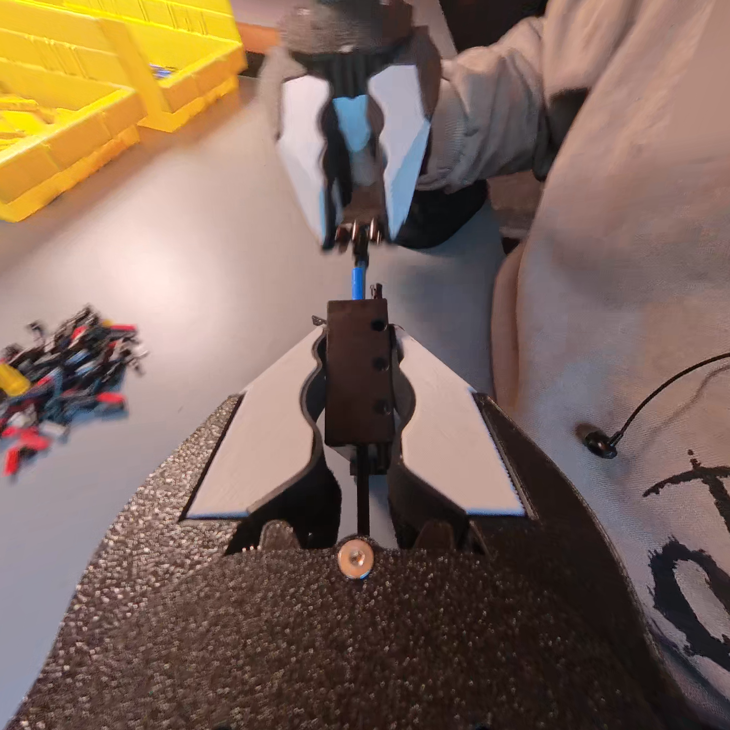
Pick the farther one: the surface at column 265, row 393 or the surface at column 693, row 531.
the surface at column 693, row 531
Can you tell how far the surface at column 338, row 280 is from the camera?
291 millimeters
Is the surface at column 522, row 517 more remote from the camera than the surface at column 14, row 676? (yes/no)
no
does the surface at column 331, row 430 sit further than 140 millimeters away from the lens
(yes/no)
no
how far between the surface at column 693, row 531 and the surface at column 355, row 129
267 millimeters
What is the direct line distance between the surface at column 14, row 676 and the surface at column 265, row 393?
184 millimeters
